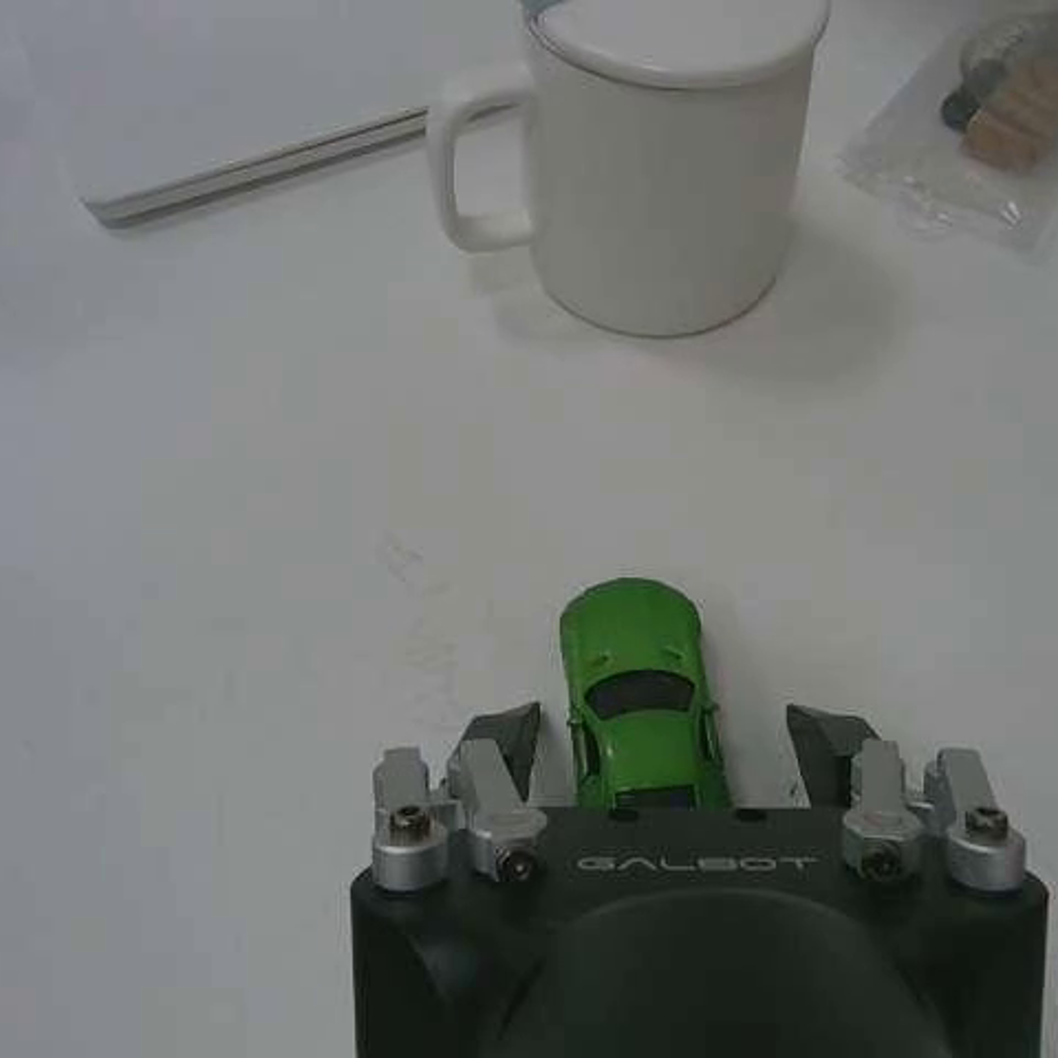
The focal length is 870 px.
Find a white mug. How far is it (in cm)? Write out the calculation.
Position in the image: (662, 162)
Endpoints: (430, 169), (799, 169)
Size in pixels = 799 − 430 = 369 px
True size ≈ 11.1 cm
Depth = focal length × true size / size in pixels = 870 × 11.1 / 369 = 26.2 cm
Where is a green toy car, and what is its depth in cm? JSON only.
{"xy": [640, 695], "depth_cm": 21.1}
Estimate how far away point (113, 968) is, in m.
0.20
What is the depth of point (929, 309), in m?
0.31
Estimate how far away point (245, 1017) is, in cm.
19.4
